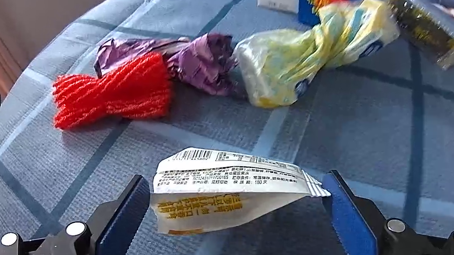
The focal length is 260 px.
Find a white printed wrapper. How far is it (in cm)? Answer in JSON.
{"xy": [231, 193], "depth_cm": 10.9}
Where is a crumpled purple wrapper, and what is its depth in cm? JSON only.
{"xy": [203, 63], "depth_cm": 17.3}
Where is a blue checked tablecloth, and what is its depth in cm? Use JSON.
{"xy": [382, 135], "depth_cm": 15.6}
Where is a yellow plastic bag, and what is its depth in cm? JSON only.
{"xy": [302, 51], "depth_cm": 17.4}
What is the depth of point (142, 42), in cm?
20.3
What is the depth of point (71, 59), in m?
0.252
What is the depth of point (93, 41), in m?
0.271
